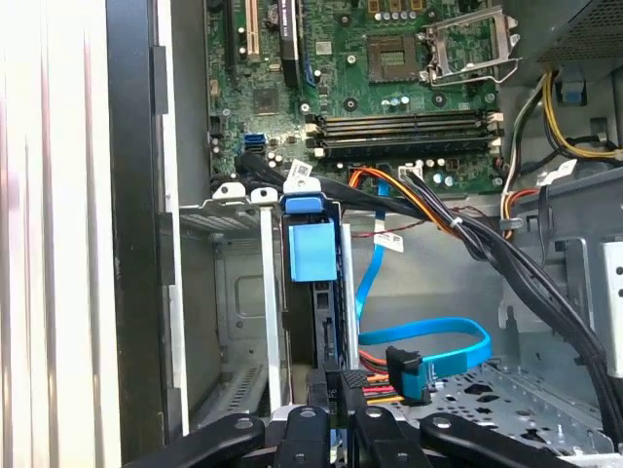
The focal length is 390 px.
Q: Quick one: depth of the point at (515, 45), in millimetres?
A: 303 millimetres
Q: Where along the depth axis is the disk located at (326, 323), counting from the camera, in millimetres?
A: 182 millimetres
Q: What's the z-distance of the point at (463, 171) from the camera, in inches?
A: 13 inches
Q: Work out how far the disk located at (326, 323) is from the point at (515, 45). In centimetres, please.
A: 28 centimetres
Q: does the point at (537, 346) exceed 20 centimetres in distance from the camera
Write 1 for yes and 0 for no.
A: 1
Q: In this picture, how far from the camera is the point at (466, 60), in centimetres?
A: 32 centimetres
